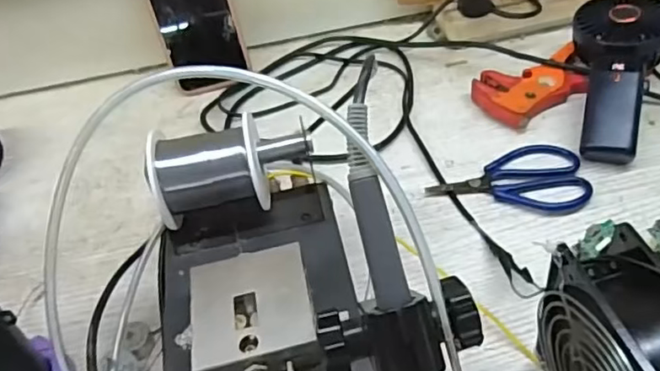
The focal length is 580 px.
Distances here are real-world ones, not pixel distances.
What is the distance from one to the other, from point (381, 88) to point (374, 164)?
14.18 inches

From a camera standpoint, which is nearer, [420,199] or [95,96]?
[420,199]

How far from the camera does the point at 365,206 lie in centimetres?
23.7

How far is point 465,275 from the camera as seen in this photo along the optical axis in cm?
42.5

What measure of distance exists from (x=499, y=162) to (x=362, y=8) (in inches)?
9.85

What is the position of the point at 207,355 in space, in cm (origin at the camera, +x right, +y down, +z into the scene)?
(-6.0, 8.5, 30.5)

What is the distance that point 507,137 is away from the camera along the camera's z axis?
509 mm

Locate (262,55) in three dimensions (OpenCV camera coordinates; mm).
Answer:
(-69, -139, 621)

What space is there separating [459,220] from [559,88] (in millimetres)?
172

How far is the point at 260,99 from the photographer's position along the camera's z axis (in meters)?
0.601

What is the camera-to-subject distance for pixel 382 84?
0.586 m

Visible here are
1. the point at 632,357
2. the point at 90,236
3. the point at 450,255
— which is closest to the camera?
the point at 632,357

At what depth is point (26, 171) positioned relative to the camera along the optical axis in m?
0.561

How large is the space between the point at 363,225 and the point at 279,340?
103 millimetres

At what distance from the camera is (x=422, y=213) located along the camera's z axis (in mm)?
469

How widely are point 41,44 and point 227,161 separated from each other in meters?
0.370

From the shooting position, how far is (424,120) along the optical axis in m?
0.543

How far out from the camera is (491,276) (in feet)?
1.373

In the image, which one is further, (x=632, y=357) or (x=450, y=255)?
(x=450, y=255)

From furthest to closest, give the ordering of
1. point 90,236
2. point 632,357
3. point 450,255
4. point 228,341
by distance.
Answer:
point 90,236 → point 450,255 → point 228,341 → point 632,357

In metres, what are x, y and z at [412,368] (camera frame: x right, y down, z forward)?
(0.033, 0.071, 0.230)

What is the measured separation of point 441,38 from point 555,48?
0.122m

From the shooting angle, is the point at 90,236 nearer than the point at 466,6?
Yes
